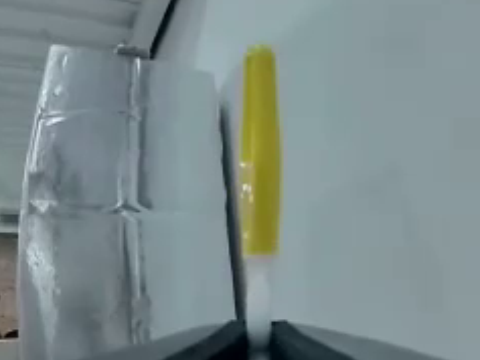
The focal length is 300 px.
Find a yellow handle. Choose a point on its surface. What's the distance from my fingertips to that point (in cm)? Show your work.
Where the fingertips would meet: pixel (240, 318), depth ≈ 10.7 cm
Yellow handle: pixel (262, 144), depth ≈ 11.8 cm
Forward = object depth − fingertip depth = 11.8 − 10.7 = 1.1 cm
Right of the fingertips ≈ 0.8 cm
Down from the fingertips ≈ -6.5 cm
Distance = √(forward² + right² + down²) = √(1.1² + 0.8² + (-6.5)²) = 6.6 cm
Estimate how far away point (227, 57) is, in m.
0.74
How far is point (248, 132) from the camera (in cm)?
11.9
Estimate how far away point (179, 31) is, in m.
1.19
